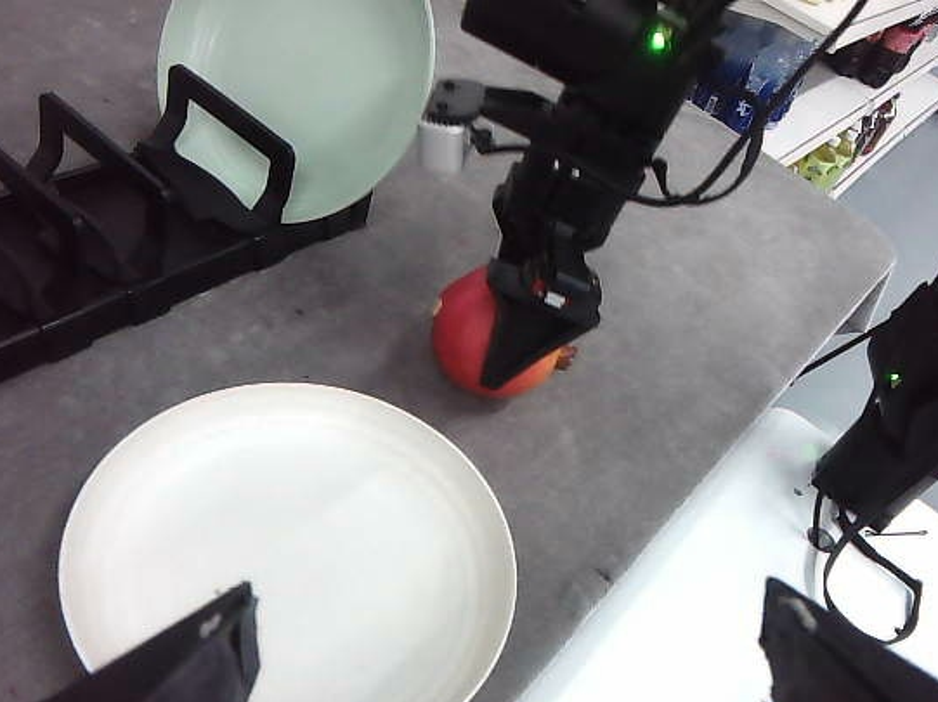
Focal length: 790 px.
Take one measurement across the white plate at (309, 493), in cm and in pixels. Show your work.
Physical size ≈ 20.1 cm
Edge pixels: (115, 448), (472, 695)
Size in pixels = sqrt((472 - 115)^2 + (695 - 448)^2) = 434 px
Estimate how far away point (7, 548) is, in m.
0.35
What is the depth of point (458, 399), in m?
0.49
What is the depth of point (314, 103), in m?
0.52
